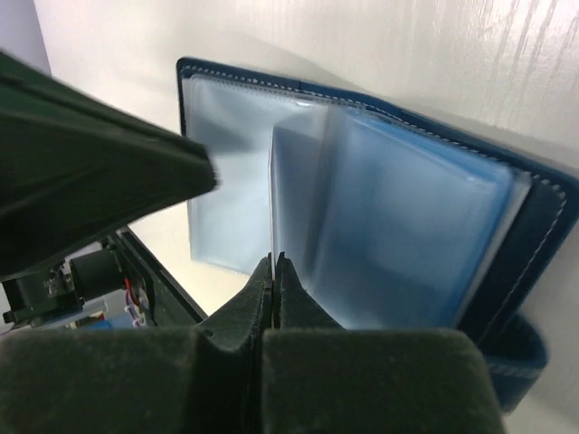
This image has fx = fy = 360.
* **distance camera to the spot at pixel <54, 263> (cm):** 12.7
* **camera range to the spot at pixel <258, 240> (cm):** 16.4
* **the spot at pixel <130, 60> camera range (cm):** 29.9
